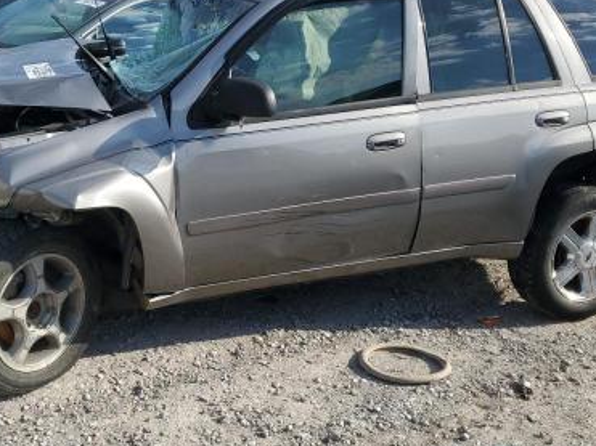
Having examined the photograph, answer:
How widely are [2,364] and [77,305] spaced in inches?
17.7

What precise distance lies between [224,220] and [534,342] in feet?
6.36

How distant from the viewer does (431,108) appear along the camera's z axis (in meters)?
4.58

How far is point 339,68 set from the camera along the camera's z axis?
14.5ft

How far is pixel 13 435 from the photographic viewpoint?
3.70 meters

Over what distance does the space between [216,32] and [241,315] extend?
1.61 metres

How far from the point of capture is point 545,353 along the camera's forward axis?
4801mm

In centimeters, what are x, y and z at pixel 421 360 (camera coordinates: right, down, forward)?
(65, 72, 464)

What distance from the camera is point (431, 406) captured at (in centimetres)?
414

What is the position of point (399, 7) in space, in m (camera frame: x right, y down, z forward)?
(0.53, -1.13, 4.59)

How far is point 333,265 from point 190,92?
46.2 inches

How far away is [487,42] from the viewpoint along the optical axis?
4.83 metres

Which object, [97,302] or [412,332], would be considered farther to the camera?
[412,332]

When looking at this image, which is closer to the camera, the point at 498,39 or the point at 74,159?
the point at 74,159

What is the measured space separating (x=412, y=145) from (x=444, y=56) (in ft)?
1.79

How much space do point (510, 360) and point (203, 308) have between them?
1720 millimetres

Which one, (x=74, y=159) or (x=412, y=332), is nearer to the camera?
(x=74, y=159)

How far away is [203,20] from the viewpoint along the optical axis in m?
4.64

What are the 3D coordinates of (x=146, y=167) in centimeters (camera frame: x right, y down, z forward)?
(-69, -25, 398)

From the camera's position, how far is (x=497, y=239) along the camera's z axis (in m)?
4.93

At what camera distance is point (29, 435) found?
3.71 metres
